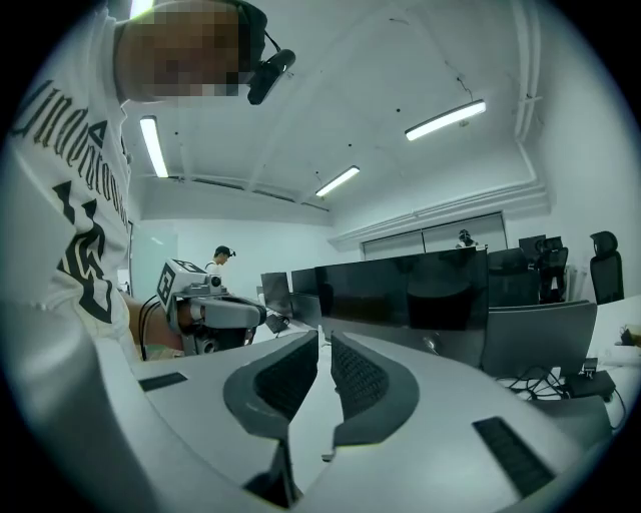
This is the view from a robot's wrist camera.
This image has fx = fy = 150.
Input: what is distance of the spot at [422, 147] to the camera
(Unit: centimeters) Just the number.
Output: 237.2
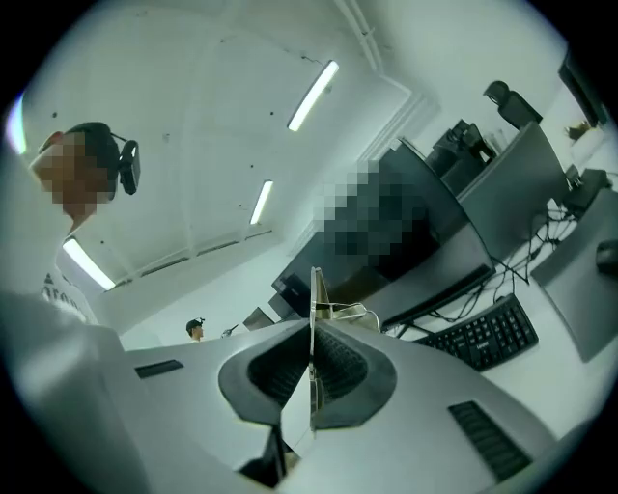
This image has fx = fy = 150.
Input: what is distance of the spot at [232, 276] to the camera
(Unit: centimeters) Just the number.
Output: 348.1
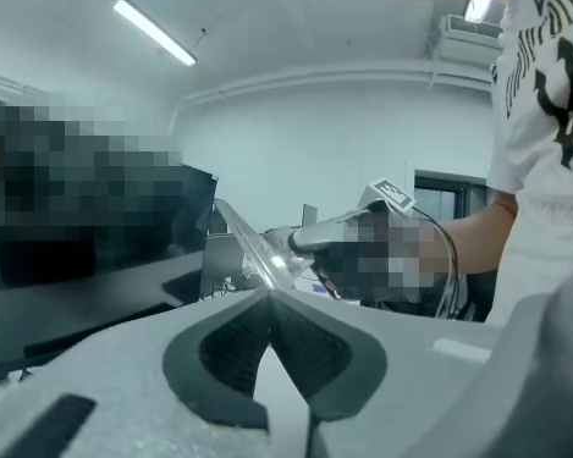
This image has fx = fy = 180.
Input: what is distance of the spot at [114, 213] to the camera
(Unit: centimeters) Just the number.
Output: 22.4
